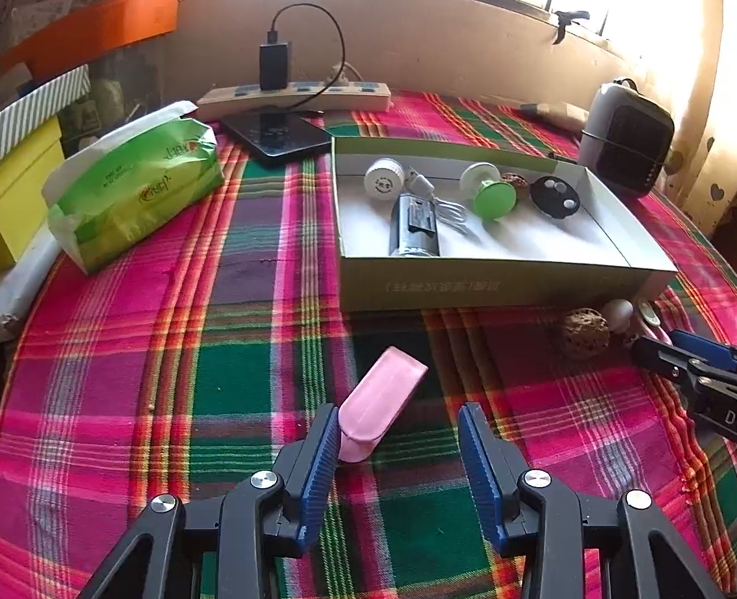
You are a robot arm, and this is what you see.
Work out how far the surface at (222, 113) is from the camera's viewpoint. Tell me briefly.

374 mm.

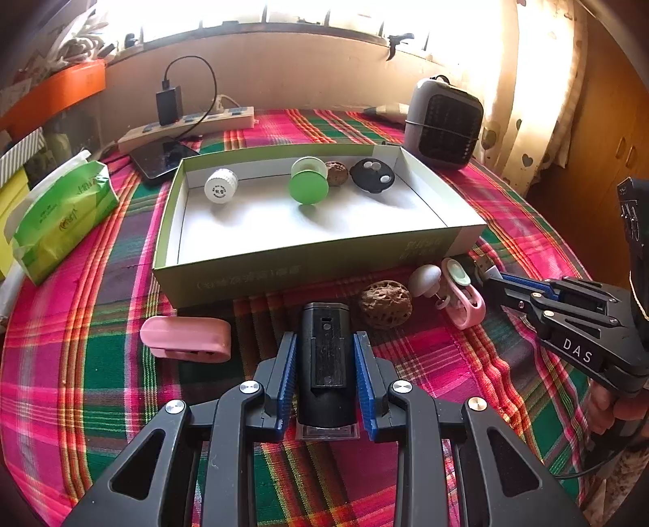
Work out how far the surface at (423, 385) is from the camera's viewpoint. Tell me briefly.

122 mm.

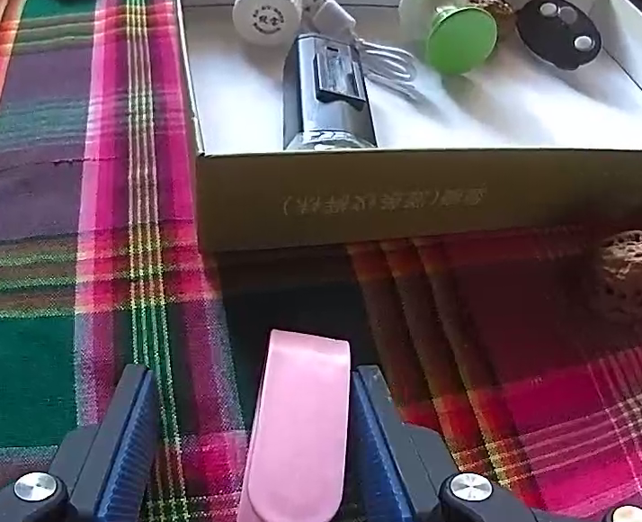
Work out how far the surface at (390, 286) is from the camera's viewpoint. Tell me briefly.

152 mm.

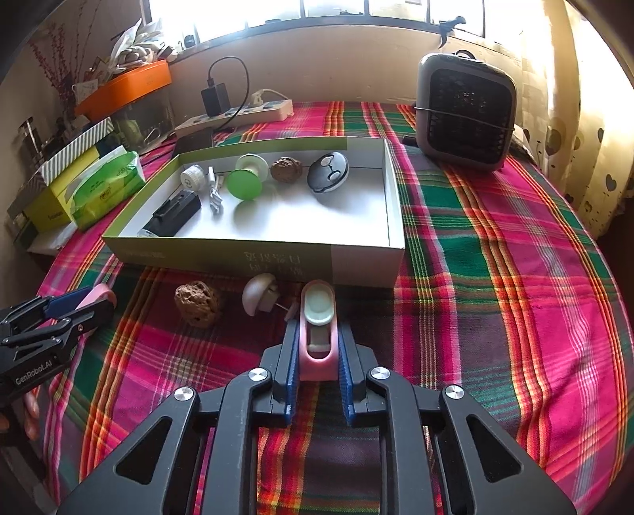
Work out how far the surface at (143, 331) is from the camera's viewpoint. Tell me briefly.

135 mm.

